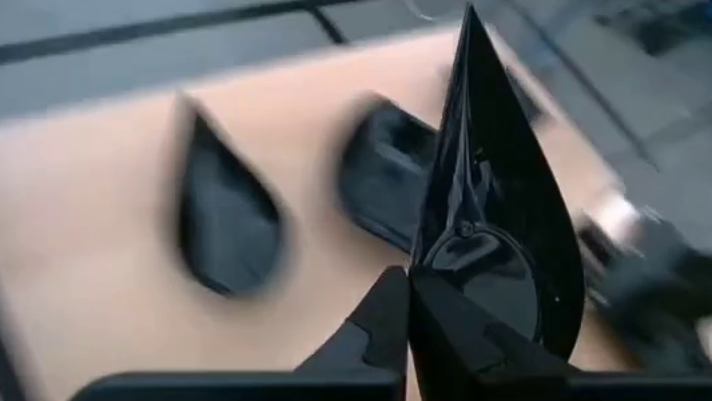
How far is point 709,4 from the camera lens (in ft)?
9.34

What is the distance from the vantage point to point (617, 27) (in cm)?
265.7

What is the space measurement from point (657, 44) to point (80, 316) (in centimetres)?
346.2

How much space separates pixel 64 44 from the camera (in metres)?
1.36

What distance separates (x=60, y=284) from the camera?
7.33 inches

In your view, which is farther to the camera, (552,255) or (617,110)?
(617,110)

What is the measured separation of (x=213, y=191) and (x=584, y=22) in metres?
2.92

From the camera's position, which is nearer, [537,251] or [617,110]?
[537,251]

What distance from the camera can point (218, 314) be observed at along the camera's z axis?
0.658 ft

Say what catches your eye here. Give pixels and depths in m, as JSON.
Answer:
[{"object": "teardrop plate", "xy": [488, 223], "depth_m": 0.121}]

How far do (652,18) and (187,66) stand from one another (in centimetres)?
295.9

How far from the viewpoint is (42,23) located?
1.37m

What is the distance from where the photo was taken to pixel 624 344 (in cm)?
45.3

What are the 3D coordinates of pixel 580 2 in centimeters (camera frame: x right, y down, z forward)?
(137.4, -121.3, 261.5)

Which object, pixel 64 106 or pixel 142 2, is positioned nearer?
pixel 64 106

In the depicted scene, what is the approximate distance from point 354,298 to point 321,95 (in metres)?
0.14

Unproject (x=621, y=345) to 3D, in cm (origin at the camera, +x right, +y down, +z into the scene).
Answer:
(29.1, 15.8, 45.4)

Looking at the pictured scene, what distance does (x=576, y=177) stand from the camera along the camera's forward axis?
33.6 centimetres
